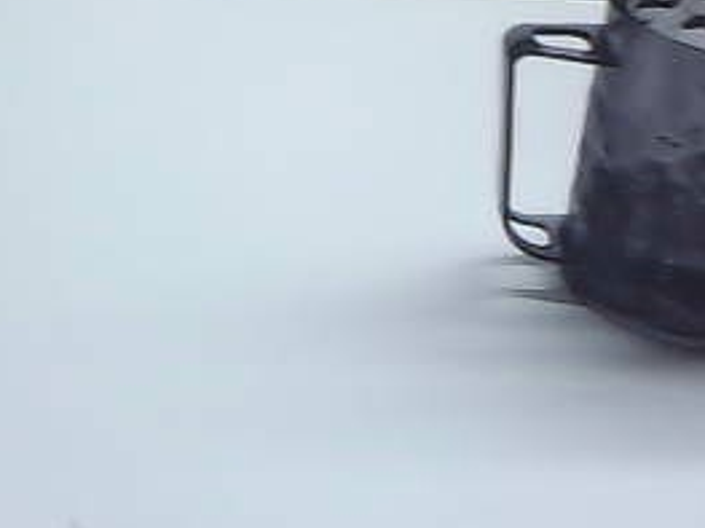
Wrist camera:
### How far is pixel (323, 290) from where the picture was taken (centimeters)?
It's roughly 39.1 centimeters from the lens.

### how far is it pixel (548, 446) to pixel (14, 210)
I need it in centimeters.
roughly 19.1 centimeters

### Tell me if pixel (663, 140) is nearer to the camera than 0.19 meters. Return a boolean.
False

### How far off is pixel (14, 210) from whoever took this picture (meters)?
It's 0.407 meters away.

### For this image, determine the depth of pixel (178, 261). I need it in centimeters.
Maybe 39.4 centimeters.

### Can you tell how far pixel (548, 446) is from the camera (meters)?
I'd say 0.344 meters.

